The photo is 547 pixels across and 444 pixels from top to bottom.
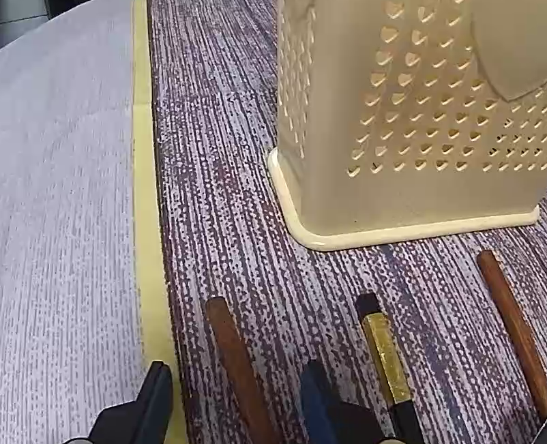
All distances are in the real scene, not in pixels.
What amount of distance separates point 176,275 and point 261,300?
0.106 ft

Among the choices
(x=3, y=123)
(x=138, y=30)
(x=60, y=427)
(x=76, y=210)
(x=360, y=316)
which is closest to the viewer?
(x=60, y=427)

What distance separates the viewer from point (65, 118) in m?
0.211

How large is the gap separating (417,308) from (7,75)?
0.301 meters

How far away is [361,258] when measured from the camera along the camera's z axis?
6.26 inches

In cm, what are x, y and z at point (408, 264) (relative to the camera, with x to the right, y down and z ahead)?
(5.3, 1.6, 15.8)

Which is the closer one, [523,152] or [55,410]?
[55,410]

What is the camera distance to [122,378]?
120 millimetres

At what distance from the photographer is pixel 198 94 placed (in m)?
0.231

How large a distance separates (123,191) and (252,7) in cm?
23.4

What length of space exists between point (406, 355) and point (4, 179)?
0.646 feet

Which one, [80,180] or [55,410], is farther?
[80,180]

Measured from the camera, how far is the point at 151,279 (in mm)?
146

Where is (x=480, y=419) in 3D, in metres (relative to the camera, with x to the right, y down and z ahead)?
(0.071, 0.064, 0.117)

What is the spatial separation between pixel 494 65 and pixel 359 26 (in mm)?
46

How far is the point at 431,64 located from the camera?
0.105 metres

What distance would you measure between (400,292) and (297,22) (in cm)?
10.1

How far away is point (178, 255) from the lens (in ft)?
0.505

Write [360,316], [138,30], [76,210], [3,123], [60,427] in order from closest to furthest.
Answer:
[60,427] < [360,316] < [76,210] < [3,123] < [138,30]

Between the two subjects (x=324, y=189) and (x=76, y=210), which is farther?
(x=76, y=210)

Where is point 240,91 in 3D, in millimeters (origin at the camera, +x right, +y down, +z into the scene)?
(-18, -76, 234)

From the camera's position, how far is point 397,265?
0.158 m

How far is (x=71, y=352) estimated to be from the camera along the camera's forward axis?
0.407 feet
